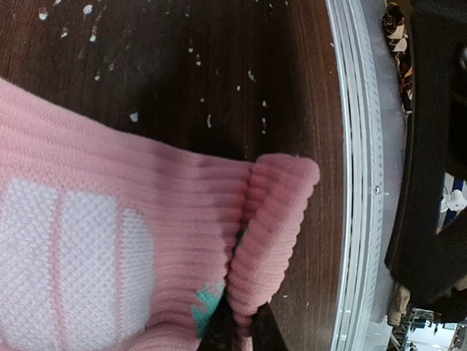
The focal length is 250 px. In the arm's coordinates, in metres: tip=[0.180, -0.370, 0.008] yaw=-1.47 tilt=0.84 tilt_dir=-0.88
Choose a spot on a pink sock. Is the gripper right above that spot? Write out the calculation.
Pink sock: pixel (120, 223)
Where the gripper would land: (227, 302)
Gap right in the picture ≈ -0.047 m
Gap up in the picture ≈ 0.042 m
Picture right, in the arm's axes = (cos(yaw), sin(yaw)) = (cos(-1.47), sin(-1.47)) = (0.101, -0.995)
Picture up, in the arm's axes = (-sin(yaw), cos(yaw)) = (0.995, 0.101)
Move = gap right × picture right + gap up × picture up = -0.047 × (0.101, -0.995) + 0.042 × (0.995, 0.101) = (0.037, 0.051) m
Goal = tip + move = (0.180, -0.370) + (0.037, 0.051) = (0.217, -0.319) m
Distance to move = √(0.037² + 0.051²) = 0.063 m
Lined up (within 0.02 m)? 0.063 ≥ 0.02, so no
